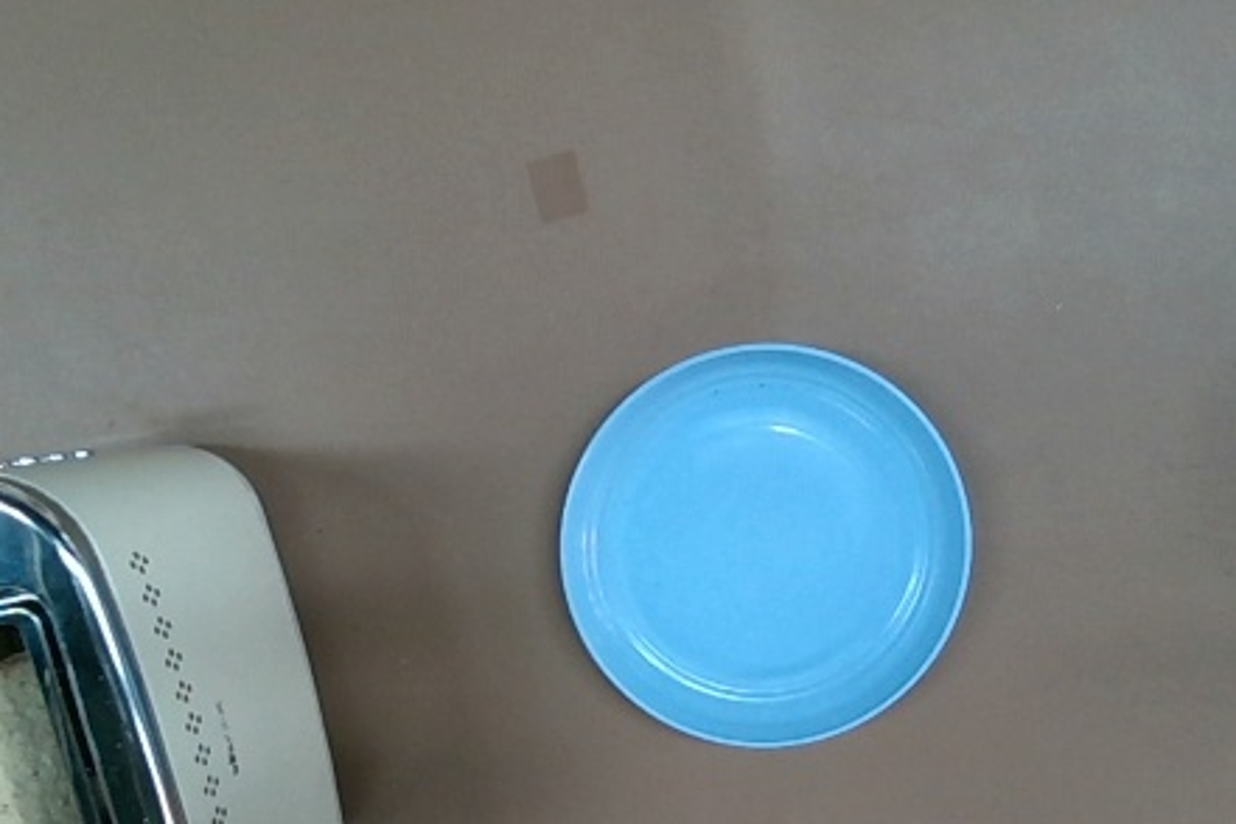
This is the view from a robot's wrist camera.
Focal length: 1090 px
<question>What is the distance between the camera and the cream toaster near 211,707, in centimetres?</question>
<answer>44.0 cm.</answer>
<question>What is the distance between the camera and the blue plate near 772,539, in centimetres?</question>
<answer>54.2 cm.</answer>
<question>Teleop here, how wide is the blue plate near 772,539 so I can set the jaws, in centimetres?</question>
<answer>20.0 cm.</answer>
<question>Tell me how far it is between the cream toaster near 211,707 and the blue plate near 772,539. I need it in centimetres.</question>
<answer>27.2 cm.</answer>
